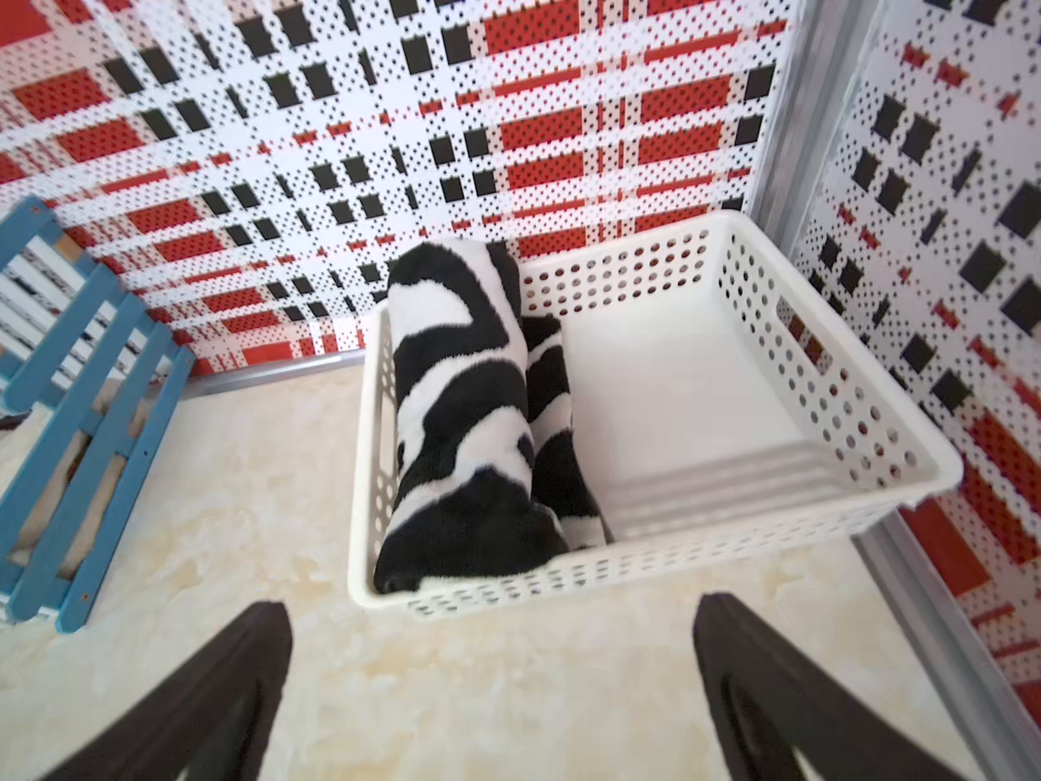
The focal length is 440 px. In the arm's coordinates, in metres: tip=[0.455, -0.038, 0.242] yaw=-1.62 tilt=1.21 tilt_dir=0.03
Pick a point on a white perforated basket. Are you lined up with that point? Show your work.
White perforated basket: at (753, 440)
Spot straight below the gripper: (559, 751)
Offset right in the picture ≈ 0.176 m
Offset up in the picture ≈ 0.184 m
Picture right, in the arm's axes = (cos(yaw), sin(yaw)) = (cos(-1.62), sin(-1.62)) = (-0.049, -0.999)
Picture up, in the arm's axes = (-sin(yaw), cos(yaw)) = (0.999, -0.049)
Move = offset right × picture right + offset up × picture up = 0.176 × (-0.049, -0.999) + 0.184 × (0.999, -0.049) = (0.175, -0.185) m
Target = tip + move = (0.455, -0.038) + (0.175, -0.185) = (0.630, -0.223) m
Length of the move = √(0.175² + (-0.185)²) = 0.255 m
Lined up (within 0.02 m)? 0.255 ≥ 0.02, so no
